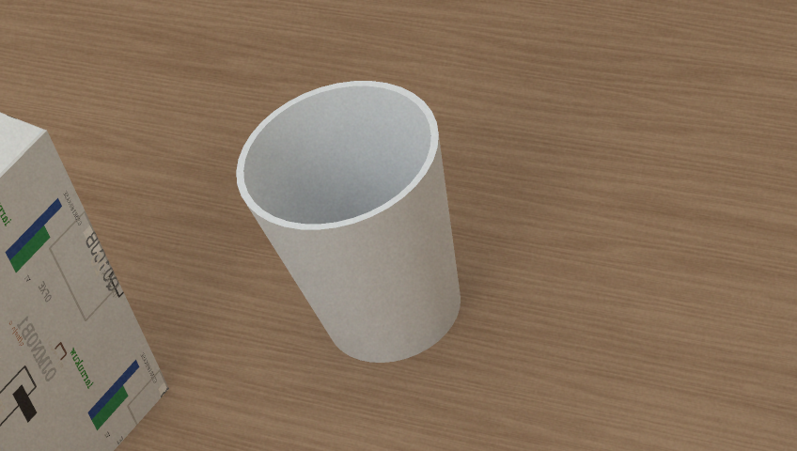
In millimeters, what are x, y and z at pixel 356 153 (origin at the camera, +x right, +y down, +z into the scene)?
(-17, -30, 1025)

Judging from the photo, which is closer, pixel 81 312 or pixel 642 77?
pixel 81 312

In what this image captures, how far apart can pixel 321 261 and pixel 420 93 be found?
184 mm

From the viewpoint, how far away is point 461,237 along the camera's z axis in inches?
41.86

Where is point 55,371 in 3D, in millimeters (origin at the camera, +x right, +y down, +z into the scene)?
(-135, 58, 982)

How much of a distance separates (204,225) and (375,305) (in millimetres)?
143

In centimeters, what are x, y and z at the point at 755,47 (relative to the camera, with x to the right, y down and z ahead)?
(15.7, -7.9, 110.1)

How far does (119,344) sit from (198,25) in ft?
0.805

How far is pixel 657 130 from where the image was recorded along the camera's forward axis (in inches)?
42.50

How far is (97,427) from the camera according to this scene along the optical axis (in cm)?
101.2

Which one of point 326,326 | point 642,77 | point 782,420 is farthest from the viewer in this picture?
point 642,77

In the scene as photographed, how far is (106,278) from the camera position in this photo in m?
0.989

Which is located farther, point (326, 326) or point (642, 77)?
point (642, 77)

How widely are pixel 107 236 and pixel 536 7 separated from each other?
224 millimetres

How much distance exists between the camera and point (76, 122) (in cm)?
117.7

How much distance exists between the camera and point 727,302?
1.002 m

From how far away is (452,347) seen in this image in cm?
102.1

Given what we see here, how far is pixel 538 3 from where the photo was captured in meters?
1.156

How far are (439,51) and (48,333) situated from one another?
0.874 ft

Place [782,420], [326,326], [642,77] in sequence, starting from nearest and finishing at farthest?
[782,420] < [326,326] < [642,77]

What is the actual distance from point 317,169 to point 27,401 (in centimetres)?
15.3

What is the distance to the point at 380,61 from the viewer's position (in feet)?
3.789

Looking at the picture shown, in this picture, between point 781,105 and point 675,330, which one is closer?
point 675,330
